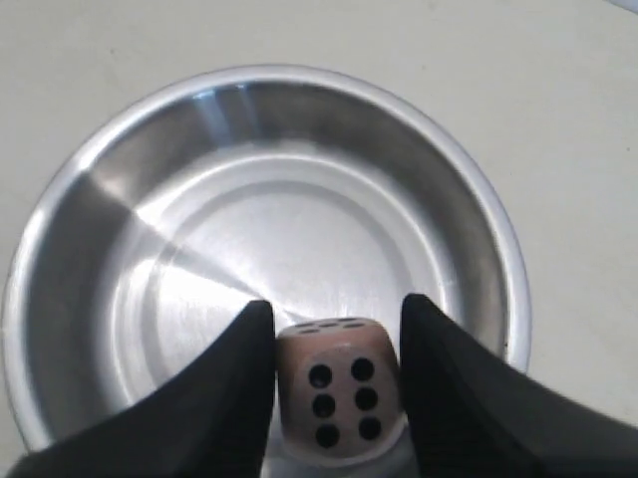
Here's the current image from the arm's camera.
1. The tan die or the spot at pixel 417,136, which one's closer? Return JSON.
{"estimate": "tan die"}
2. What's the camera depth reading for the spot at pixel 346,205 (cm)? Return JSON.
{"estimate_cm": 22.1}
